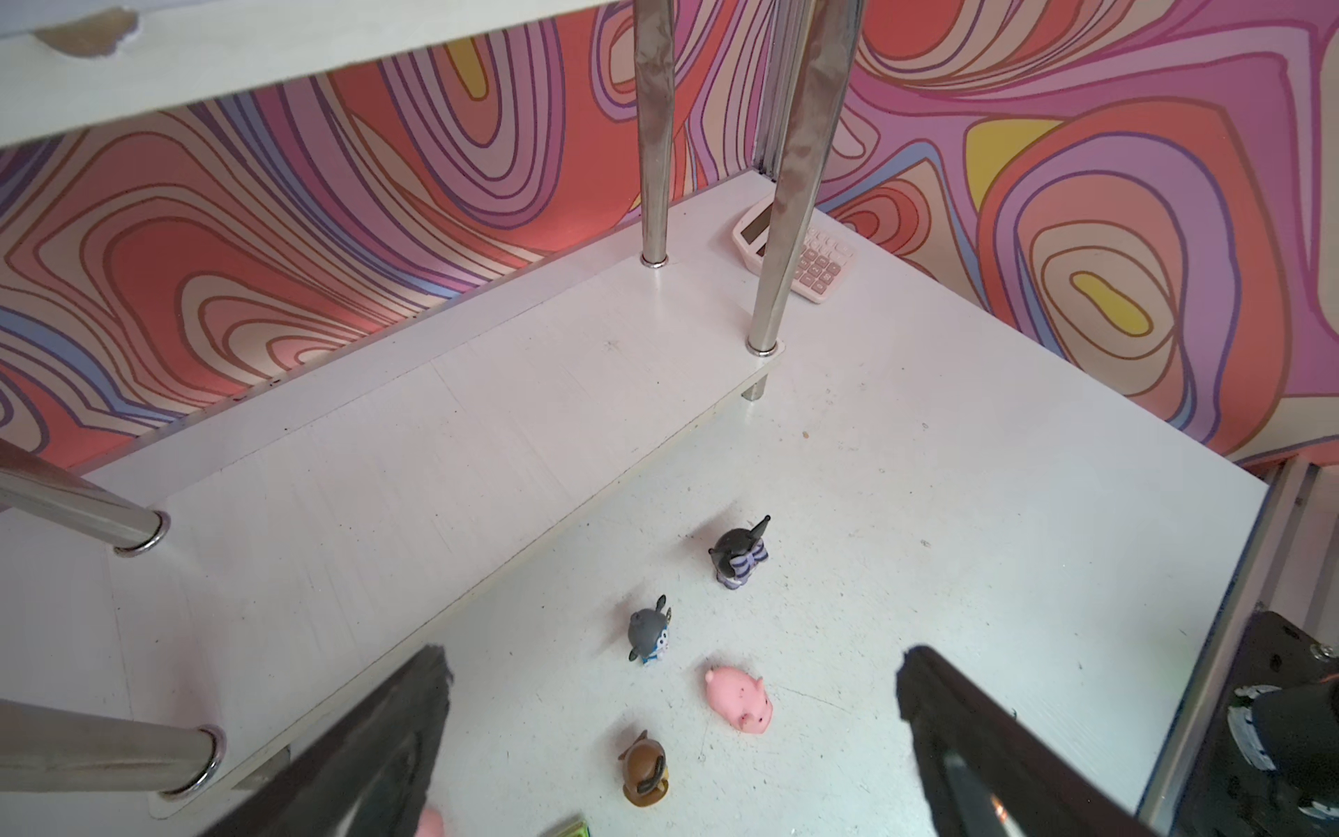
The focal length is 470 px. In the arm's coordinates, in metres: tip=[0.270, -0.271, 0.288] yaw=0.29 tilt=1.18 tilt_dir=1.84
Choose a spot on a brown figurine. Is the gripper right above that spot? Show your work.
Brown figurine: pixel (644, 772)
Going straight down, the gripper lands at: (650, 780)
Gap right in the picture ≈ -0.004 m
Gap up in the picture ≈ 0.004 m
Picture right, in the arm's axes = (cos(yaw), sin(yaw)) = (cos(0.29), sin(0.29)) = (0.958, 0.286)
Picture up, in the arm's axes = (-sin(yaw), cos(yaw)) = (-0.286, 0.958)
Move = gap right × picture right + gap up × picture up = -0.004 × (0.958, 0.286) + 0.004 × (-0.286, 0.958) = (-0.005, 0.003) m
Target = tip + move = (0.270, -0.271) + (-0.005, 0.003) = (0.265, -0.268) m
Length of the move = √((-0.005)² + 0.003²) = 0.006 m
Lined up (within 0.02 m)? 0.006 < 0.02, so yes
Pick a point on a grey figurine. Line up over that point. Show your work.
Grey figurine: pixel (648, 634)
Going straight down, the gripper lands at: (650, 780)
Gap right in the picture ≈ -0.004 m
Gap up in the picture ≈ 0.075 m
Picture right, in the arm's axes = (cos(yaw), sin(yaw)) = (cos(0.29), sin(0.29)) = (0.958, 0.286)
Picture up, in the arm's axes = (-sin(yaw), cos(yaw)) = (-0.286, 0.958)
Move = gap right × picture right + gap up × picture up = -0.004 × (0.958, 0.286) + 0.075 × (-0.286, 0.958) = (-0.025, 0.071) m
Target = tip + move = (0.270, -0.271) + (-0.025, 0.071) = (0.245, -0.200) m
Length of the move = √((-0.025)² + 0.071²) = 0.075 m
Lined up before the move (within 0.02 m)? 0.075 ≥ 0.02, so no
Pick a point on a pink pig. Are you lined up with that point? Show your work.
Pink pig: pixel (740, 699)
Going straight down, the gripper lands at: (650, 780)
Gap right in the picture ≈ 0.058 m
Gap up in the picture ≈ 0.042 m
Picture right, in the arm's axes = (cos(yaw), sin(yaw)) = (cos(0.29), sin(0.29)) = (0.958, 0.286)
Picture up, in the arm's axes = (-sin(yaw), cos(yaw)) = (-0.286, 0.958)
Move = gap right × picture right + gap up × picture up = 0.058 × (0.958, 0.286) + 0.042 × (-0.286, 0.958) = (0.044, 0.057) m
Target = tip + move = (0.270, -0.271) + (0.044, 0.057) = (0.314, -0.214) m
Length of the move = √(0.044² + 0.057²) = 0.072 m
Lined up (within 0.02 m)? 0.072 ≥ 0.02, so no
